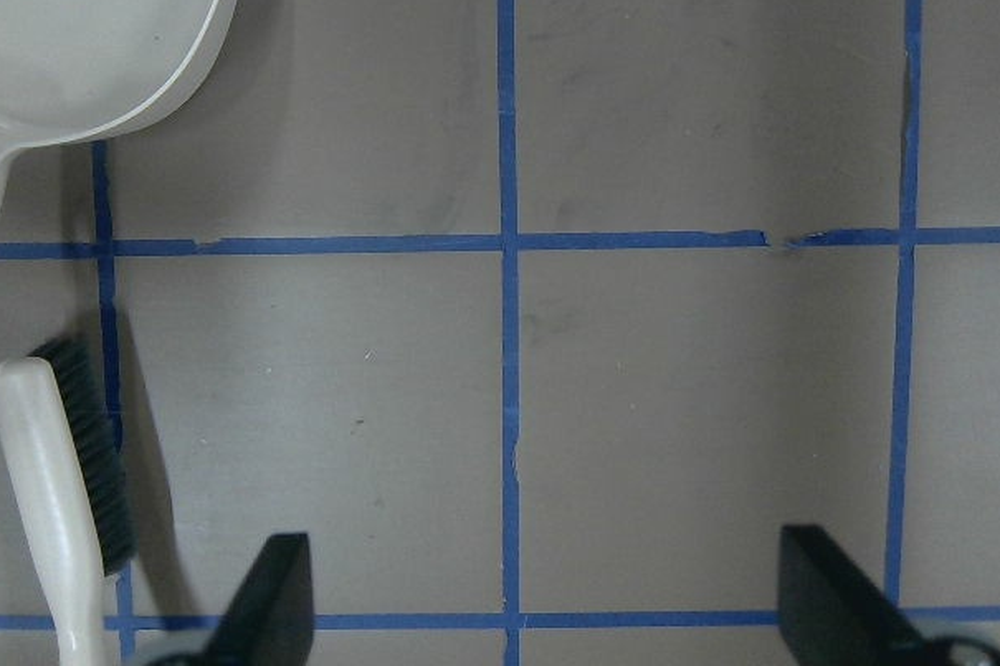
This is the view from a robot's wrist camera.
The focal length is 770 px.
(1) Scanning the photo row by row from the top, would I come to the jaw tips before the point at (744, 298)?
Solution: No.
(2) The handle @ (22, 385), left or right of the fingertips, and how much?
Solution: The lateral shift required before the jaws line up with the handle @ (22, 385) is 26.3 cm left.
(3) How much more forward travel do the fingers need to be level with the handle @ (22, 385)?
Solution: The axial distance from the jaws to the handle @ (22, 385) is 24.6 cm.
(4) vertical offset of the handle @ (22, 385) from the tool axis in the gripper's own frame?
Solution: The gripper's vertical error to the handle @ (22, 385), expressed in its own frame, is 2.9 cm down.
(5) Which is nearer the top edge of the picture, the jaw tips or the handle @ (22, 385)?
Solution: The handle @ (22, 385) is nearer the top of the picture than the jaw tips.
